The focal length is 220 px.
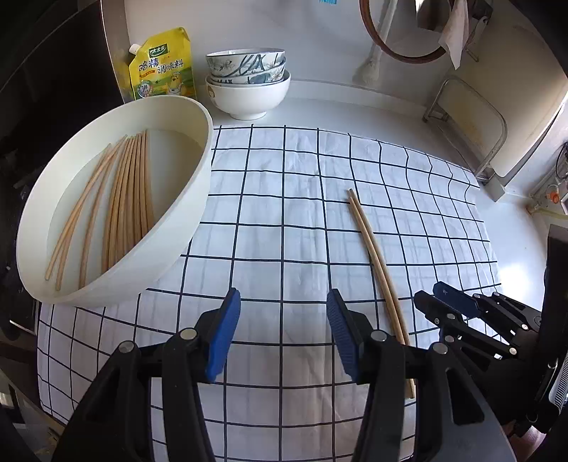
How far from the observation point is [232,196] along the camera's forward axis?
9.04 inches

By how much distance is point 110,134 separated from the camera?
0.223 meters

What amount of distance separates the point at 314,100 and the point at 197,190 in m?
0.338

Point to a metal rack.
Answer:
(469, 121)

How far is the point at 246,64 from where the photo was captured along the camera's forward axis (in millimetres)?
201

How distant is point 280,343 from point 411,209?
0.224 metres

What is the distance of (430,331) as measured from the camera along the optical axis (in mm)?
172

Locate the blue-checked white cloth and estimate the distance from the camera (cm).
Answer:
(284, 213), 22.4 cm

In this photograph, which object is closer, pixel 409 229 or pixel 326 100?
pixel 409 229

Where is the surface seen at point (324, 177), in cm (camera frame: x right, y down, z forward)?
(5.0, -7.4, 25.4)

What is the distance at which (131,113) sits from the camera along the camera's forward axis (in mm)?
218

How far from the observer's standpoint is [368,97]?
36.4 centimetres

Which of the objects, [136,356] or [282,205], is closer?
[136,356]

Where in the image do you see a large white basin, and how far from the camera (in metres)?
(199, 199), 0.164 metres

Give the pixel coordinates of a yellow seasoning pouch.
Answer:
(162, 68)

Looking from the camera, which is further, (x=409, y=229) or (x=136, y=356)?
(x=409, y=229)

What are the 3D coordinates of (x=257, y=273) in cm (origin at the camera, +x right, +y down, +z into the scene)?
(-2.3, 3.1, 19.2)

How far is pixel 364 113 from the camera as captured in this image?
0.362 meters

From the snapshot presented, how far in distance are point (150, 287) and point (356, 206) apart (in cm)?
23.2

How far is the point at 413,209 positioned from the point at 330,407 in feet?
0.804

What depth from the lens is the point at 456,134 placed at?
35.9 centimetres
